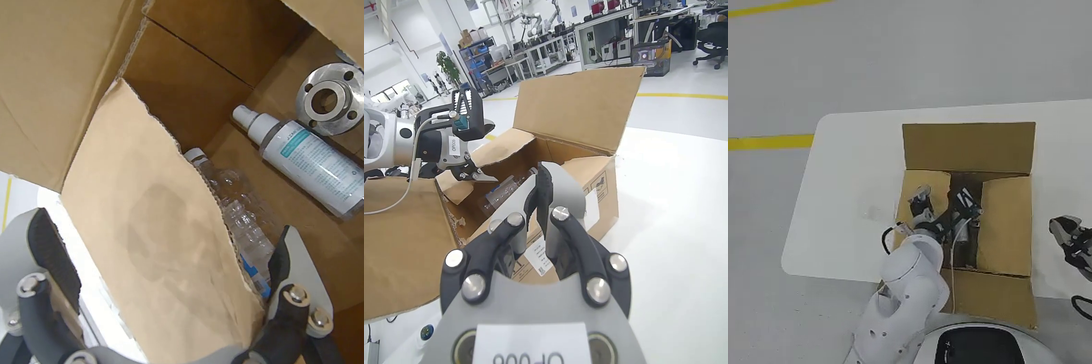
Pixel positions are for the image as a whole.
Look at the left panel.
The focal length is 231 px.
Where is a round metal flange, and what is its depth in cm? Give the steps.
Location: (332, 97)
Edges: (306, 78), (363, 119)
Size in the image = √((363 - 306)² + (119 - 78)²) = 70 px
Actual size ≈ 5.9 cm
Distance = focal length · actual size / size in the image = 231 · 5.9 / 70 = 19.5 cm
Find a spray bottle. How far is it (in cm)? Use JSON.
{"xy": [316, 167], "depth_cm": 17.8}
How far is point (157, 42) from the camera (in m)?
0.138
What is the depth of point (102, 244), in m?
0.173
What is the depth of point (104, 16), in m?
0.120
